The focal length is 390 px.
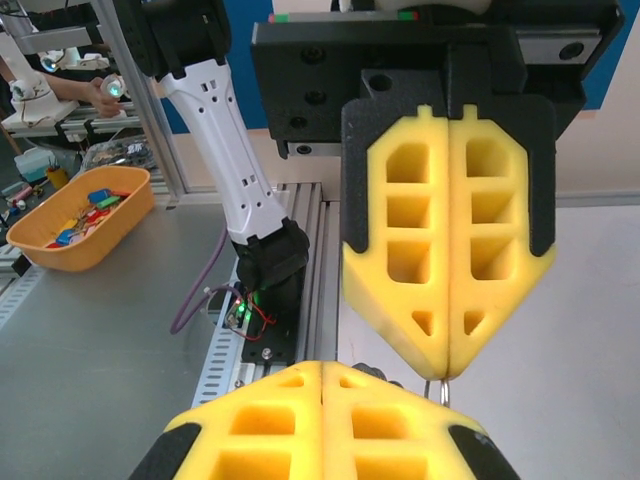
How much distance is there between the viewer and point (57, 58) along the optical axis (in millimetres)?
1055

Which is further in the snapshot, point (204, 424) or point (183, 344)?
point (183, 344)

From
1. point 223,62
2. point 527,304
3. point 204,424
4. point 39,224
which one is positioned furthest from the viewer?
point 39,224

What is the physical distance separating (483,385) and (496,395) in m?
0.02

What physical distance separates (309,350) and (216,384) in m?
0.12

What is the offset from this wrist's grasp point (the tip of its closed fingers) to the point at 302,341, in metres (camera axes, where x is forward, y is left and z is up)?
(0.430, 0.022, -0.102)

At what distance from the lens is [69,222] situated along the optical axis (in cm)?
75.9

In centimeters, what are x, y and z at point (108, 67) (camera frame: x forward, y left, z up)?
(107.6, 57.9, 47.7)

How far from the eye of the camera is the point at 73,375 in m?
0.52

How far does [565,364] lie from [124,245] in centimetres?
70.7

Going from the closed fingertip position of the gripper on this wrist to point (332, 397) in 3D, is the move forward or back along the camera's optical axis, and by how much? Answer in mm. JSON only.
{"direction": "back", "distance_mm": 21}

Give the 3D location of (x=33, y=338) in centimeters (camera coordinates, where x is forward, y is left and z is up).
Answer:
(56.9, 41.7, -14.4)

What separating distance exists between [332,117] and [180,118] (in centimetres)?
68.4

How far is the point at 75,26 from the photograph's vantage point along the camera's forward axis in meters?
0.72

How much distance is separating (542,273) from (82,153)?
53.29 inches

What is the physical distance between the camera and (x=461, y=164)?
0.10 metres

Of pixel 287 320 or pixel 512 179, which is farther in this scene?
pixel 287 320

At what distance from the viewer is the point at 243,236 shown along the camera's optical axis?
1.475 feet

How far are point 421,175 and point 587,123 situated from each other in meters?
0.76

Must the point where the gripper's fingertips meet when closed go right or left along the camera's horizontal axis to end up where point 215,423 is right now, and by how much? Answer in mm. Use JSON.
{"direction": "left", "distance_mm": 18}

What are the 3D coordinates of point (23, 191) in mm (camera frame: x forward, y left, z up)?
(2534, 1919, 316)

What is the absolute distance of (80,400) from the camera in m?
0.49

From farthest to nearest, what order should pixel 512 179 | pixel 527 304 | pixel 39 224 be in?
pixel 39 224 > pixel 527 304 > pixel 512 179

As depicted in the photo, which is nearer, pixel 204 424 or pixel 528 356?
pixel 204 424

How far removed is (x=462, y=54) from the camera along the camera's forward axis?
9.8cm

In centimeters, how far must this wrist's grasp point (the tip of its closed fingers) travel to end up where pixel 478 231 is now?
5.2

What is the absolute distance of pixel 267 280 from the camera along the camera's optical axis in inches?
18.51
